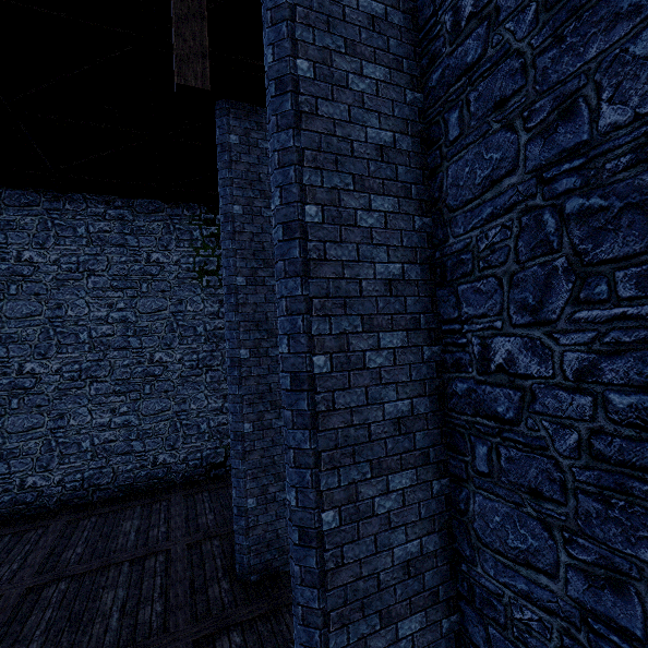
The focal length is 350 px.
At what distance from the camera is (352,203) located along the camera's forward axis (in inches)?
145

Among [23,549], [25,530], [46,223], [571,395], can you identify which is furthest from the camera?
[46,223]

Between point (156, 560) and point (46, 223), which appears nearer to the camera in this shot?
point (156, 560)

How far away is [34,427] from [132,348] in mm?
3454

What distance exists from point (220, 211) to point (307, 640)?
701 cm

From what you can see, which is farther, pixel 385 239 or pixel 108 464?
pixel 108 464

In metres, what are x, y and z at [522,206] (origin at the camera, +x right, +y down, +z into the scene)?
(1.73, -1.03, 3.02)

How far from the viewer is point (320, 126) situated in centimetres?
357

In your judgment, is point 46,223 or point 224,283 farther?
point 46,223

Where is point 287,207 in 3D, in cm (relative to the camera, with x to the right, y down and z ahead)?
(-36, -117, 351)

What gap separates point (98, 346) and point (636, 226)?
43.4 feet

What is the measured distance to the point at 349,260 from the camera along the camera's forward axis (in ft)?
11.9

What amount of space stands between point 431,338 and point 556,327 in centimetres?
137

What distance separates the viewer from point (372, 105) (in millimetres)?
3842

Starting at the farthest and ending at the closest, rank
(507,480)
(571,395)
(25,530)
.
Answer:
(25,530) > (507,480) > (571,395)

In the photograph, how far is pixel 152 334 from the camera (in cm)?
1211

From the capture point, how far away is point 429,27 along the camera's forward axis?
13.1 feet

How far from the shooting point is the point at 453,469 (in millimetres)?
3920

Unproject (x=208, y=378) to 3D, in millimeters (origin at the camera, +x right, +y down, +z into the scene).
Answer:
(-4164, 1948, 12748)

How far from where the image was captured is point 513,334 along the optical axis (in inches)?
124

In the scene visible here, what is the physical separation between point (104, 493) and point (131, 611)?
603 centimetres

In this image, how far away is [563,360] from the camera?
275 centimetres

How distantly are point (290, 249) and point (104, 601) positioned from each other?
786cm
